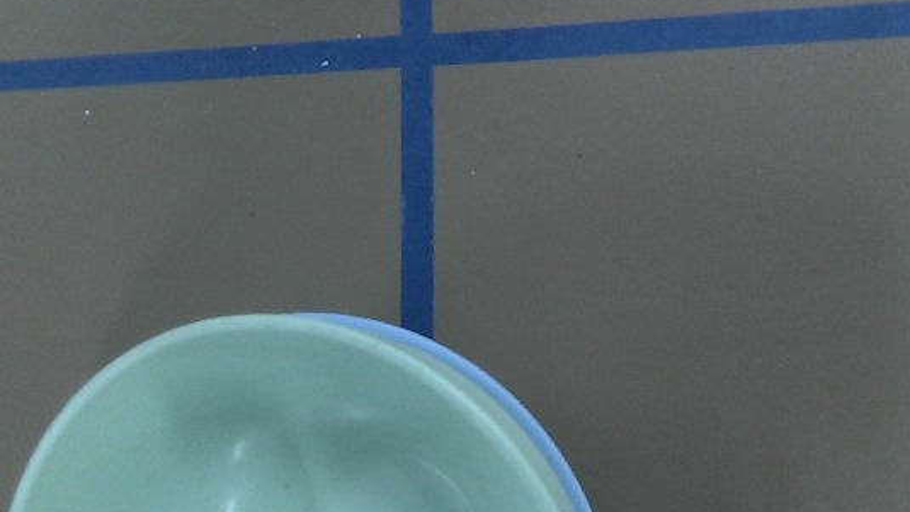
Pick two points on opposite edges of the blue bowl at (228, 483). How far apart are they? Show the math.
Real size: about 12.6 cm
Opposite edges: (19, 483), (577, 483)
Apparent size = 577 - 19 = 558 px
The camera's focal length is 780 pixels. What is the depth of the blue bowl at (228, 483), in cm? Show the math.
Depth = focal length * real size / apparent size = 780 * 12.6 / 558 = 17.6 cm
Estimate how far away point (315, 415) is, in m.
0.198
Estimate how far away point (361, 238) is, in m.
0.237
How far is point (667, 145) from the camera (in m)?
0.227
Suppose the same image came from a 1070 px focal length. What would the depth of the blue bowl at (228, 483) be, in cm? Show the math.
Depth = focal length * real size / apparent size = 1070 * 12.6 / 558 = 24.2 cm
